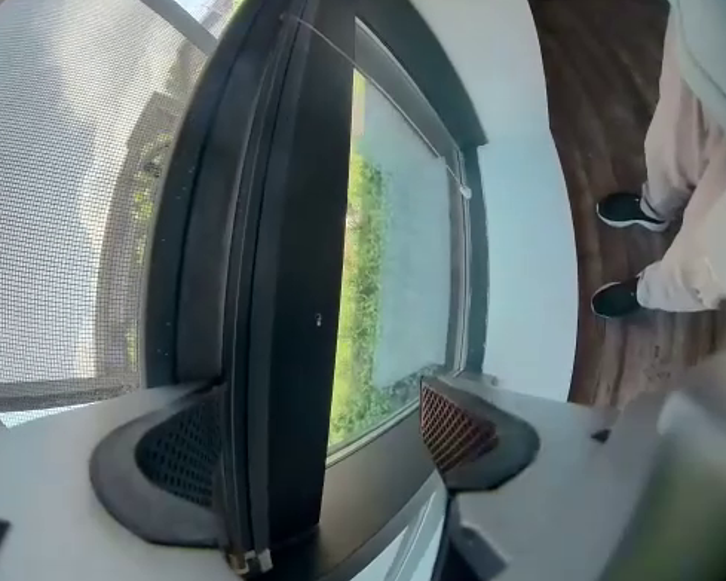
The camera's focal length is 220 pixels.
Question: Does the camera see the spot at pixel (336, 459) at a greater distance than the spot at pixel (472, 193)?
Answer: No

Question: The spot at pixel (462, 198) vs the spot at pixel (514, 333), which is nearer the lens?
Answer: The spot at pixel (514, 333)

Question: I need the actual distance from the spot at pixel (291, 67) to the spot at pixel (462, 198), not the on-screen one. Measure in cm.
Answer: 87.9 cm

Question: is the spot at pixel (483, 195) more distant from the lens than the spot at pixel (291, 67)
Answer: Yes

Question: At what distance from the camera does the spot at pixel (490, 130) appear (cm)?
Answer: 68.8 cm

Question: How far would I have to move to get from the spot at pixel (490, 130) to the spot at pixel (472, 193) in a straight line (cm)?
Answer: 25.5 cm

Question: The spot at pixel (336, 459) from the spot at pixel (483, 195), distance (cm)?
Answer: 92.3 cm

